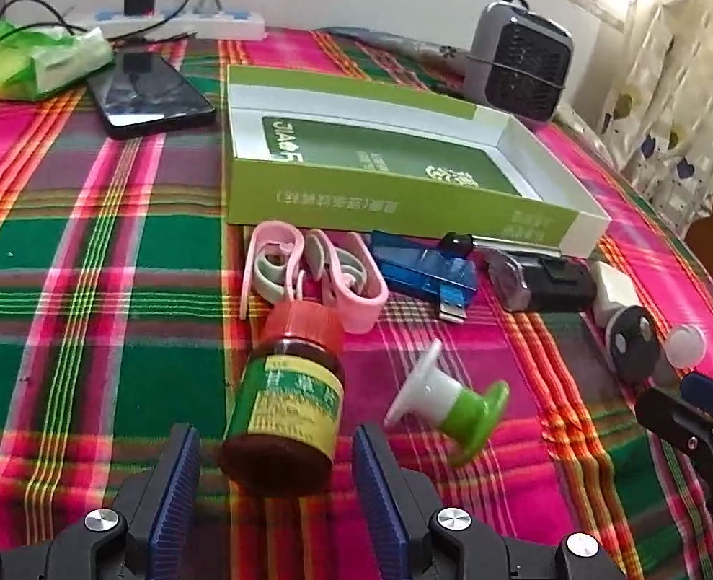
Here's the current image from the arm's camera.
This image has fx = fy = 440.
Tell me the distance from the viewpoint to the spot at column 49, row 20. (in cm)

Depth: 45.1 cm.

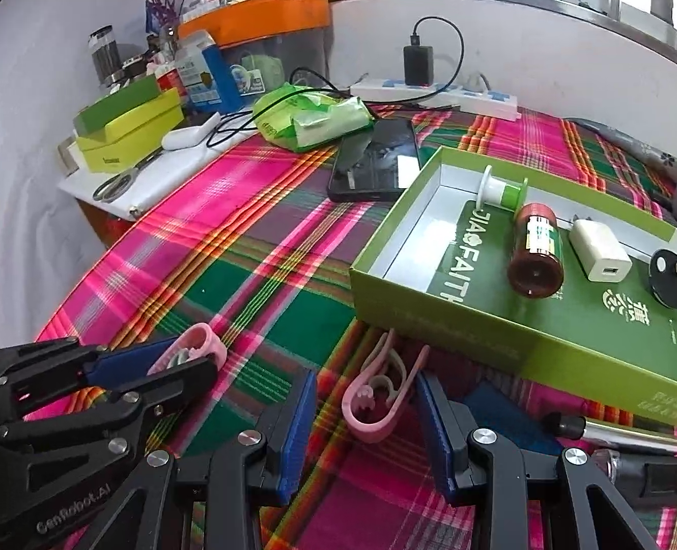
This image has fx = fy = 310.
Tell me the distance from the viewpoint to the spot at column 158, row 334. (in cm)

Depth: 17.2 cm.

